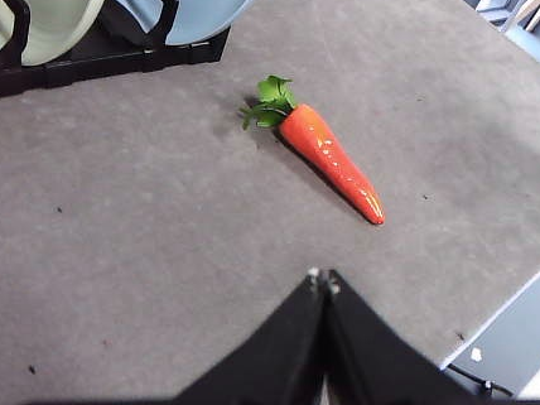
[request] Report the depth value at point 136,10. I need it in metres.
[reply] Close to 0.61 m.
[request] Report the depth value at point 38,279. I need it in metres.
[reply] Close to 0.40 m.
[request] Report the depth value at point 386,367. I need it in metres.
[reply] Close to 0.09 m.
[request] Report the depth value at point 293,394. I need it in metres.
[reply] Close to 0.09 m.
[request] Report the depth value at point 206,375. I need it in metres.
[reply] Close to 0.09 m.
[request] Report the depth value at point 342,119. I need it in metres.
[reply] Close to 0.64 m.
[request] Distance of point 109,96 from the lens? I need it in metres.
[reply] The depth is 0.54 m.
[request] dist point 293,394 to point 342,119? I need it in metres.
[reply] Just about 0.57 m.
